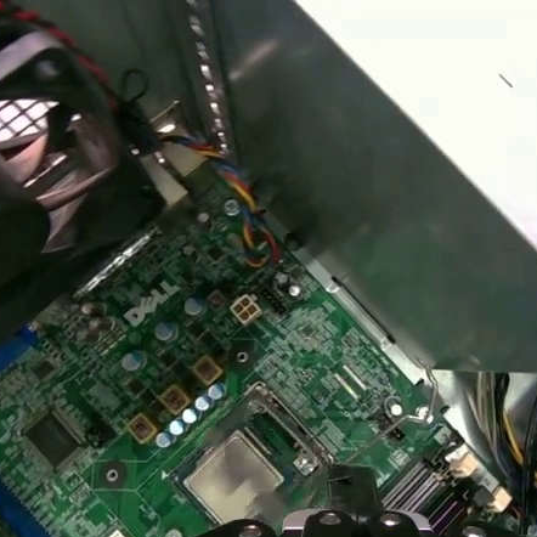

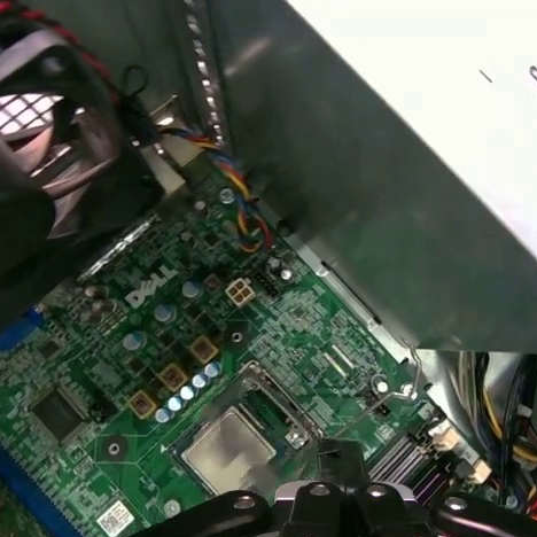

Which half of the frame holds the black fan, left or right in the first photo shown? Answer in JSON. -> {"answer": "left"}
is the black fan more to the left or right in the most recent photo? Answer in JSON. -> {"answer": "left"}
